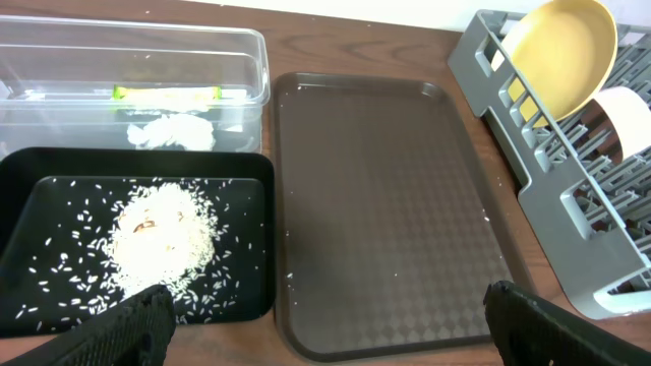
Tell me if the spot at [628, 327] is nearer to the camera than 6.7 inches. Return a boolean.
False
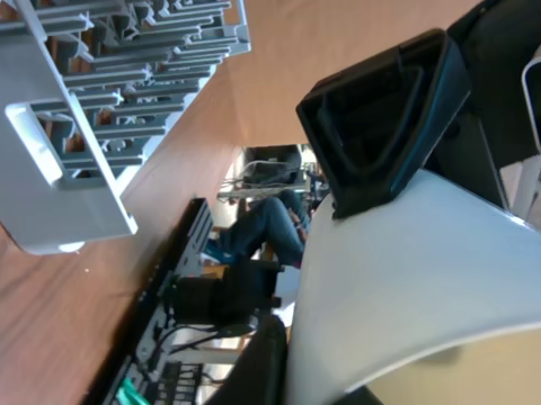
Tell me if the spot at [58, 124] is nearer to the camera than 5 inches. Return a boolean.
False
